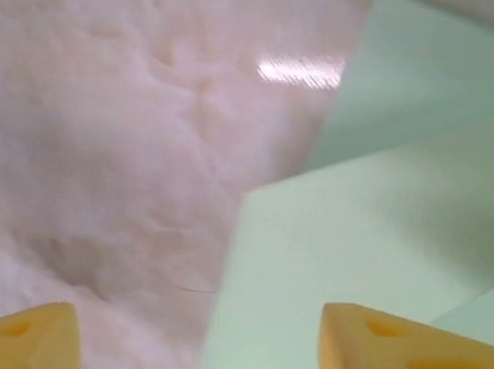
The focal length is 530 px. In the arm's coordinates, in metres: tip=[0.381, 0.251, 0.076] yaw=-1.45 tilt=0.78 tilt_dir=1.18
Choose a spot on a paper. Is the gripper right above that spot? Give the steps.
Paper: at (406, 230)
Where the gripper would land: (365, 235)
Error right in the picture ≈ 0.012 m
Error up in the picture ≈ 0.004 m
Picture right, in the arm's axes = (cos(yaw), sin(yaw)) = (cos(-1.45), sin(-1.45)) = (0.121, -0.993)
Picture up, in the arm's axes = (-sin(yaw), cos(yaw)) = (0.993, 0.121)
Move = error right × picture right + error up × picture up = 0.012 × (0.121, -0.993) + 0.004 × (0.993, 0.121) = (0.005, -0.011) m
Target = tip + move = (0.381, 0.251) + (0.005, -0.011) = (0.386, 0.240) m
Distance to move = √(0.005² + (-0.011)²) = 0.012 m
Lined up (within 0.02 m)? 0.012 < 0.02, so yes
